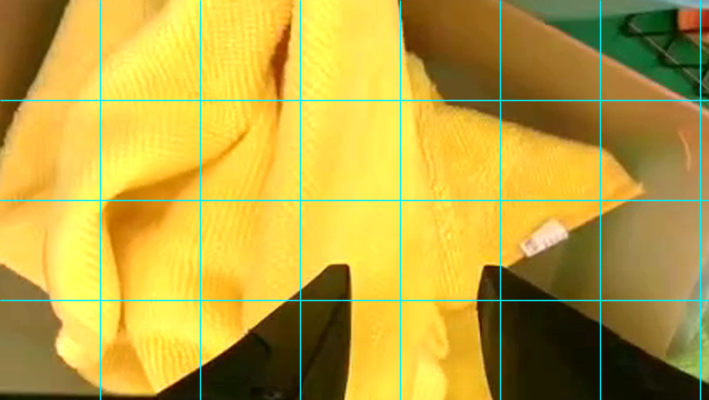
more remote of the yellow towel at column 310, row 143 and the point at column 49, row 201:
the point at column 49, row 201
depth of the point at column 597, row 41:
0.254m
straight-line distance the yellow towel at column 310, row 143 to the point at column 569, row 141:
0.136m
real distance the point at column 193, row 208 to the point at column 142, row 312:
0.033m
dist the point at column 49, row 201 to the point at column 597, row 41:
0.241m
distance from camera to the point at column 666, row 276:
0.221m
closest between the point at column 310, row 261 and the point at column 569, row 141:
the point at column 310, row 261
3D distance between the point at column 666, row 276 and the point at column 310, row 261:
0.160m
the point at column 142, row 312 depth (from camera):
0.153m
